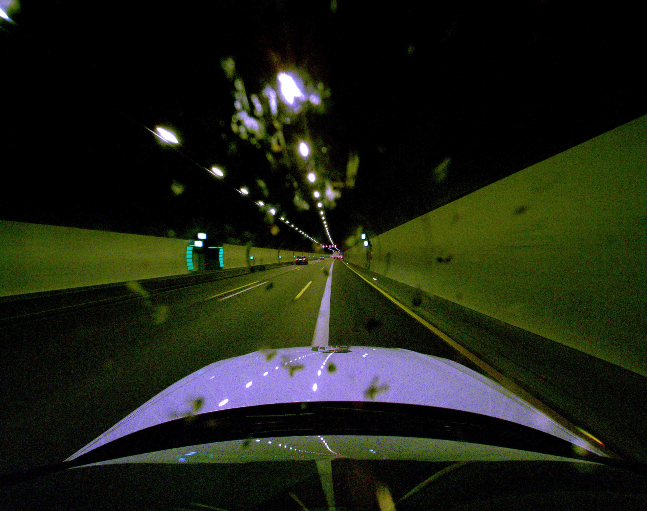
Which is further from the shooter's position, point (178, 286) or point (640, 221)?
point (178, 286)

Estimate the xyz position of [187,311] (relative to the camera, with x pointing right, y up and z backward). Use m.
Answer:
(-3.54, -1.43, -6.10)

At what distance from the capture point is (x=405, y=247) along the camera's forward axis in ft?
41.4

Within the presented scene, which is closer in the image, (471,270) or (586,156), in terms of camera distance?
(586,156)

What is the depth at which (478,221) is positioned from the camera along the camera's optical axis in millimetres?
6229

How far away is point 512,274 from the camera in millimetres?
5021

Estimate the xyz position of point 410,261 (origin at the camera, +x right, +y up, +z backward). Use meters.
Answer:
(3.98, -0.38, -11.69)

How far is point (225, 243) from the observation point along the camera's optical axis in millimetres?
28751

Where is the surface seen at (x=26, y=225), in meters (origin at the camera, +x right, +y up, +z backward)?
(-12.73, 1.18, -10.22)

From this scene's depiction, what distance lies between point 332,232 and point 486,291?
172ft

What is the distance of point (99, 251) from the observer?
13.5 metres

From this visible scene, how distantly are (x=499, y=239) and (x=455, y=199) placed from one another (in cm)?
198

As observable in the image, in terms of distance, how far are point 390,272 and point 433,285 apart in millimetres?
6428

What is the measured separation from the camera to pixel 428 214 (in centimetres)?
913

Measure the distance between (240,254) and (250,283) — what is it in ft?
75.3

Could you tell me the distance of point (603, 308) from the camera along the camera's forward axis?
3.28 meters

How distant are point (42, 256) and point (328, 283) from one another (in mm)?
13145

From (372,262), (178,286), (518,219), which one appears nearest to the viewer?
(518,219)

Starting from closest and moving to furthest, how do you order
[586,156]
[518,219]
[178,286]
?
[586,156] < [518,219] < [178,286]

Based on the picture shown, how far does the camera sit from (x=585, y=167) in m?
3.52

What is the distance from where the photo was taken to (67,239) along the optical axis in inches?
467

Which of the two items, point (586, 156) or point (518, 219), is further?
point (518, 219)

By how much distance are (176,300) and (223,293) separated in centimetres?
170
